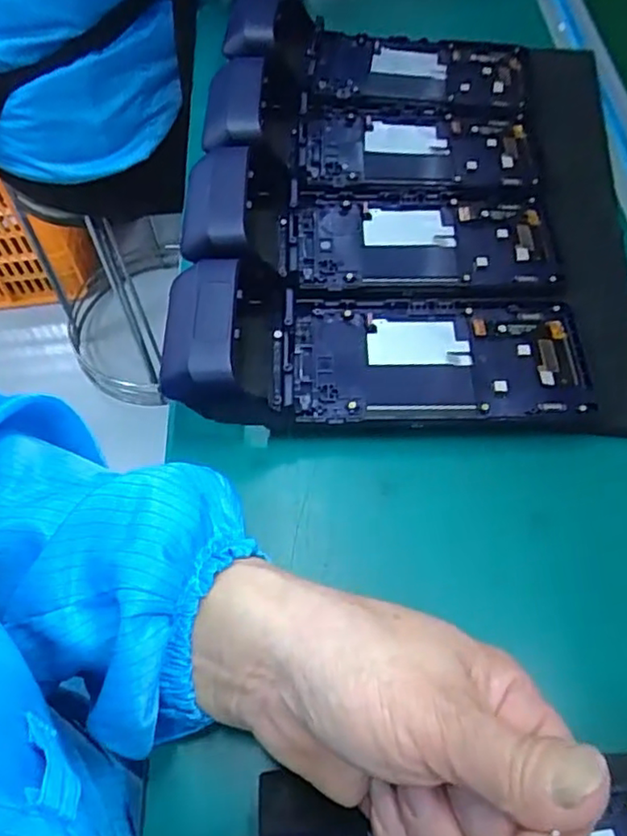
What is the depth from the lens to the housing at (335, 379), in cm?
33.7
